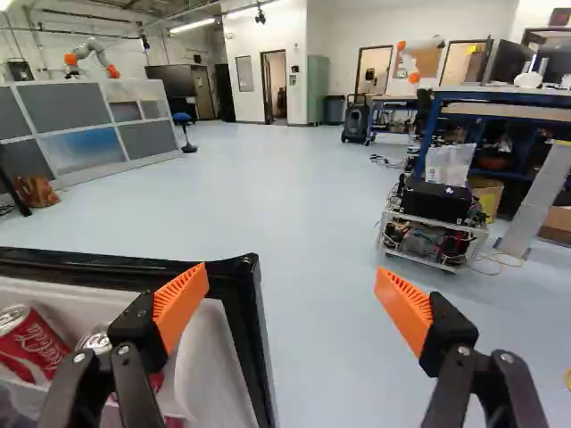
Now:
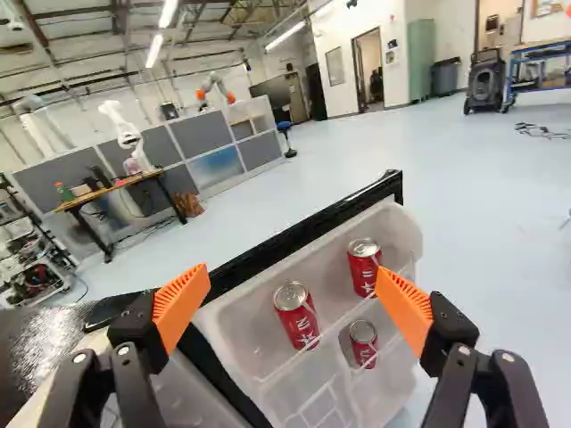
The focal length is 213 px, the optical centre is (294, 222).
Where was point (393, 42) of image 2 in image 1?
[296, 67]
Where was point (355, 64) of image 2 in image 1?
[263, 77]
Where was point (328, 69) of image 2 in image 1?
[238, 73]
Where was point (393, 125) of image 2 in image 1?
[290, 140]
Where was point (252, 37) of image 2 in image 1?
[154, 14]
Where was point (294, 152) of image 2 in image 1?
[194, 149]
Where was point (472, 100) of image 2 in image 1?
[347, 132]
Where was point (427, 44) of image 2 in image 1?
[322, 78]
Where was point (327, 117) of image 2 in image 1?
[235, 120]
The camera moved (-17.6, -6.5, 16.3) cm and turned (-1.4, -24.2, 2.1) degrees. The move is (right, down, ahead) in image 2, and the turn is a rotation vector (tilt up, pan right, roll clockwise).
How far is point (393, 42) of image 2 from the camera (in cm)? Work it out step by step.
Same point in image 1: (296, 67)
Lens distortion: small
Without the rotation = (296, 67) rotated by (1.4, 24.2, -2.1) degrees = (386, 42)
Disparity in x = 386 - 393 = -7 px, too small to triangulate
Depth ≈ 565.4 cm
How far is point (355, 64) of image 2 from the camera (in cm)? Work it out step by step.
Same point in image 1: (263, 77)
Lens distortion: small
Without the rotation = (263, 77) rotated by (1.4, 24.2, -2.1) degrees = (349, 65)
Disparity in x = 349 - 355 = -6 px, too small to triangulate
Depth ≈ 680.2 cm
